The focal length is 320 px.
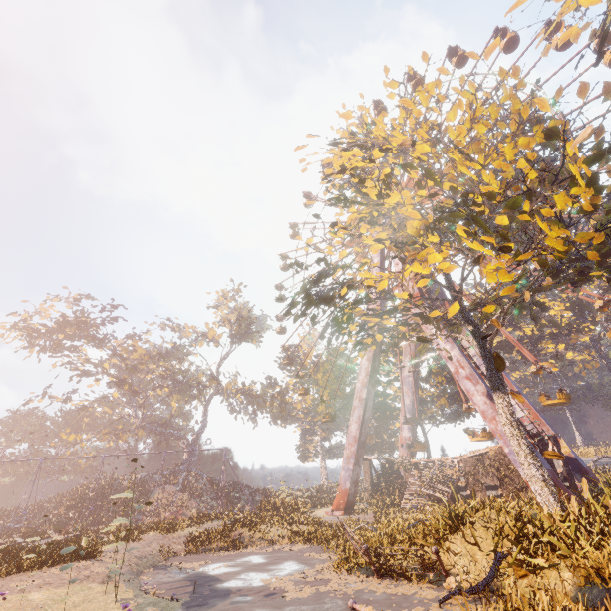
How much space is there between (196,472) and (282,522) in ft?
98.0

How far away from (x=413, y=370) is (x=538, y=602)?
24.4m

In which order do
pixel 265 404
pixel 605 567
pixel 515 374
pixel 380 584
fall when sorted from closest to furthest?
pixel 605 567, pixel 380 584, pixel 265 404, pixel 515 374

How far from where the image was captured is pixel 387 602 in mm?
7397

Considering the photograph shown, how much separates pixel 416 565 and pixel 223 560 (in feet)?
27.2

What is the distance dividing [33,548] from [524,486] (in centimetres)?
2528

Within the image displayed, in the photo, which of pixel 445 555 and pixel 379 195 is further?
pixel 379 195

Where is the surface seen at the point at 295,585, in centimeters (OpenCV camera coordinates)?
(-28, 807, 917)

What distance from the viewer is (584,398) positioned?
6386 cm

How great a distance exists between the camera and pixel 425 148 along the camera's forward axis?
966cm

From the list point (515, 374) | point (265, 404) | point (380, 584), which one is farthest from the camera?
point (515, 374)

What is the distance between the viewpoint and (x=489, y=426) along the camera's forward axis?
19.0m

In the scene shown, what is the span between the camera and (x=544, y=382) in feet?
199

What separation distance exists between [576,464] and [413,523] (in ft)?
57.9

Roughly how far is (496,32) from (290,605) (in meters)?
46.8

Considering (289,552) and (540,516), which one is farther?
(289,552)

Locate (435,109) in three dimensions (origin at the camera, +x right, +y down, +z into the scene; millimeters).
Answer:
(5592, -8448, 13687)

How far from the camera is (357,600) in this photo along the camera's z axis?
766cm

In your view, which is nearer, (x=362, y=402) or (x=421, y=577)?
(x=421, y=577)

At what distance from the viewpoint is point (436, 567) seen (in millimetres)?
8740

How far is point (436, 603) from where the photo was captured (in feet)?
23.2

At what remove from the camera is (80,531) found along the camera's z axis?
22908 millimetres

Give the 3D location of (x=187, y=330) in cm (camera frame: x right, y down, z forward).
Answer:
(-1836, 393, 5012)
